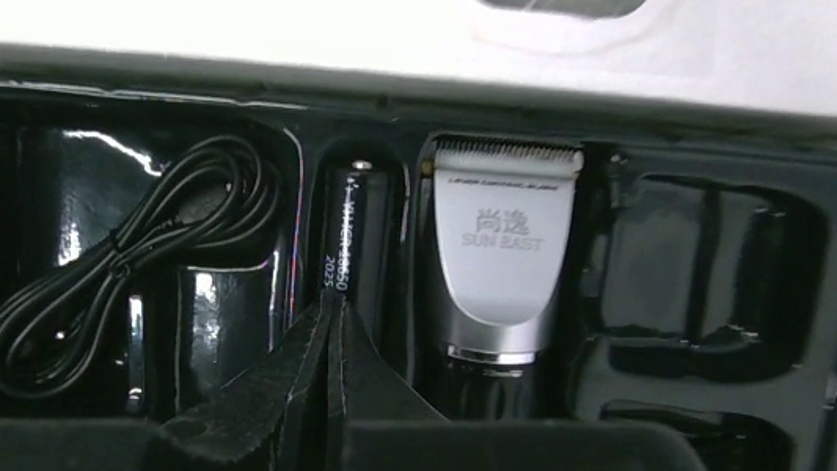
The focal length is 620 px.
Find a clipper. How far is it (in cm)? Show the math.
Pixel: (501, 193)
Edge pixels: (434, 252), (561, 264)
Apparent size = √((561 − 434)² + (264 − 252)²) = 128 px
True size ≈ 3.5 cm
Distance from the camera = focal length × true size / apparent size = 620 × 3.5 / 128 = 17.0 cm
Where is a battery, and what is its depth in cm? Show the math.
Pixel: (358, 234)
Edge pixels: (323, 248), (388, 254)
Apparent size = √((388 − 323)² + (254 − 248)²) = 65 px
True size ≈ 1.7 cm
Distance from the camera = focal length × true size / apparent size = 620 × 1.7 / 65 = 16.2 cm
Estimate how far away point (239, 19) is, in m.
0.141
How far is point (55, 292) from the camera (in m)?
0.187
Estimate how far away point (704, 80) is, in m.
0.142
